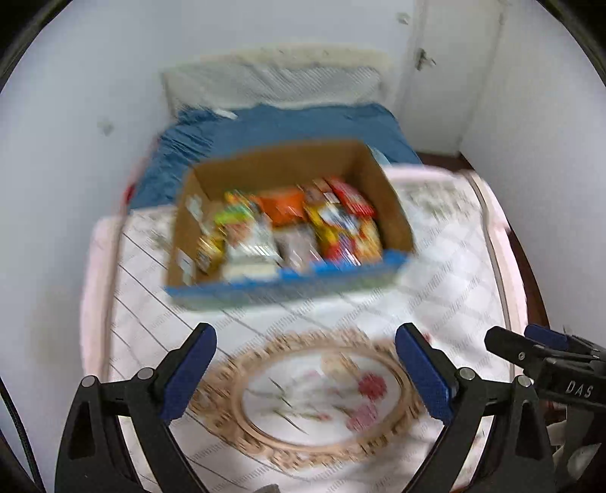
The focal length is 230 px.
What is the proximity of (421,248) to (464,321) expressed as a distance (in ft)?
0.47

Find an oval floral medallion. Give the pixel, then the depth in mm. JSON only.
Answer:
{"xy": [314, 402], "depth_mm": 270}

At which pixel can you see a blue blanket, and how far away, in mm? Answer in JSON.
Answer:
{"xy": [288, 125], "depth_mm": 1180}

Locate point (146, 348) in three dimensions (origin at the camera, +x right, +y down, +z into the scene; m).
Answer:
(-0.263, 0.153, 0.302)

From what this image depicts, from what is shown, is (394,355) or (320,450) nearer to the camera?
(320,450)

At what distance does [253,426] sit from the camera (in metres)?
0.24

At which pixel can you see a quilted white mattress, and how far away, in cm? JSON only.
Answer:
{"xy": [436, 273], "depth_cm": 33.9}

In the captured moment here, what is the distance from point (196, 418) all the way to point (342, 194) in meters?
0.43

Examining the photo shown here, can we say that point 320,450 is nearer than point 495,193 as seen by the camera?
Yes

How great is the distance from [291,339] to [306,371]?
0.180ft

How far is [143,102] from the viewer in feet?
2.81

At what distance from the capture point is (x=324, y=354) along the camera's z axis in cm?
31.9

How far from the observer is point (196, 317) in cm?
34.3

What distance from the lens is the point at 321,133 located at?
3.735 ft

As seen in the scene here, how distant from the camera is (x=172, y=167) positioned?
3.221 ft

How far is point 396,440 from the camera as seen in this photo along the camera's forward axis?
0.733 feet

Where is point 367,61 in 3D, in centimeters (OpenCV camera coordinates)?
(41.5, -128.3, 109.3)

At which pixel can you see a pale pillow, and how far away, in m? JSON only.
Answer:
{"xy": [273, 83], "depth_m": 1.197}

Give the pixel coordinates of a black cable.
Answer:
(21, 430)

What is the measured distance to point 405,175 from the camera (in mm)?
498

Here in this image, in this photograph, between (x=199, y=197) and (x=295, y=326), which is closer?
(x=295, y=326)

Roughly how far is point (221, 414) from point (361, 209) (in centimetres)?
37.9
